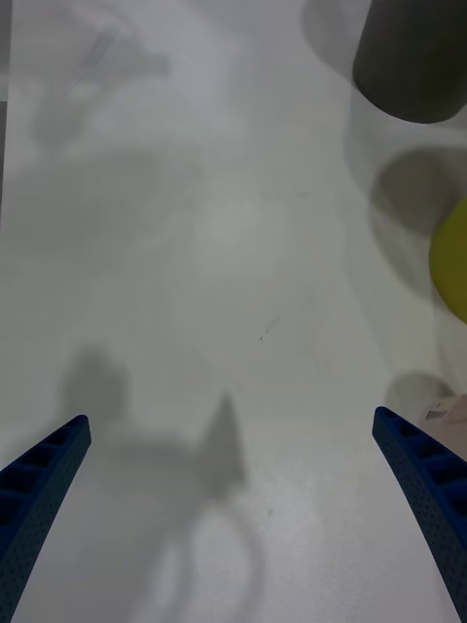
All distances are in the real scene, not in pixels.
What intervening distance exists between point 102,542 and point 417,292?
0.357 m

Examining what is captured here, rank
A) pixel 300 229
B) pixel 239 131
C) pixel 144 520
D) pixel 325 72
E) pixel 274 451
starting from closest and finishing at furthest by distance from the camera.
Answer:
pixel 144 520 → pixel 274 451 → pixel 300 229 → pixel 239 131 → pixel 325 72

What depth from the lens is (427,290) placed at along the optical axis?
0.388 m

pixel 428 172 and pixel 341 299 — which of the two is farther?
pixel 428 172

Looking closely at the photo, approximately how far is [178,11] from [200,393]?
50.2 centimetres

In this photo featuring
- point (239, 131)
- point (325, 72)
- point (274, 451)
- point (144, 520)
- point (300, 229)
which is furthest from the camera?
point (325, 72)

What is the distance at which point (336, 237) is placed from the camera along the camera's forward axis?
1.309 ft

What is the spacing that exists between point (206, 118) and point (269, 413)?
1.096 feet

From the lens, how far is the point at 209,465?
0.302 meters

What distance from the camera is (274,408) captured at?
0.327m

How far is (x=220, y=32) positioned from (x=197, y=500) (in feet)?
1.808

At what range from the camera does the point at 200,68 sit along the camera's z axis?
1.527ft

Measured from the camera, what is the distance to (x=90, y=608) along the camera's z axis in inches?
10.14

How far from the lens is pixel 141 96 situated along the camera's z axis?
0.436 meters

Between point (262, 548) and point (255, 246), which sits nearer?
point (262, 548)

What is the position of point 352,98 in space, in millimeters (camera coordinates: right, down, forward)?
(155, -271, 476)

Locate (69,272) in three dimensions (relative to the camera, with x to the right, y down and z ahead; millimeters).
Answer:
(-145, -38, 346)

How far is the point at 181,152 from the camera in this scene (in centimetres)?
41.4

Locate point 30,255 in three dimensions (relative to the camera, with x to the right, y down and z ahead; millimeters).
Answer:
(-182, -54, 347)

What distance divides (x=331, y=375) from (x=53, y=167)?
0.341 meters

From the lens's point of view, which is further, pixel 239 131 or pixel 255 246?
pixel 239 131

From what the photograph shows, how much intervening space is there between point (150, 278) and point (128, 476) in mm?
169

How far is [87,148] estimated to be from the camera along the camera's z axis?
399 mm
